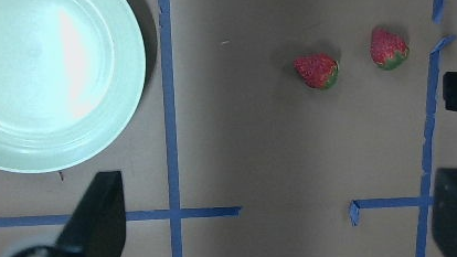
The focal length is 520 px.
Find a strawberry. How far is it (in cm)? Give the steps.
Position in the image: (316, 70)
Endpoints: (297, 71), (337, 71)
Span in pixels = 337 - 297 = 40 px
True span: about 3.3 cm
Distance from the camera = focal length * true span / span in pixels = 520 * 3.3 / 40 = 42.9 cm
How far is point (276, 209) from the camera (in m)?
0.491
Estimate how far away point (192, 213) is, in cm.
48.8
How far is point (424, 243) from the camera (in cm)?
50.9
